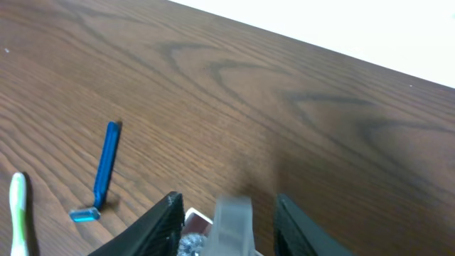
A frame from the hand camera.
Query: Should the gripper move down or up in the image if it needs to close in on the blue razor at 87,214?
Result: down
Query: Relative to the blue razor at 87,214, how far left/right, up/down and forward/back is the green-and-white toothbrush at 18,188, using the camera's directions?
Result: left 95 mm; up 17 mm; forward 31 mm
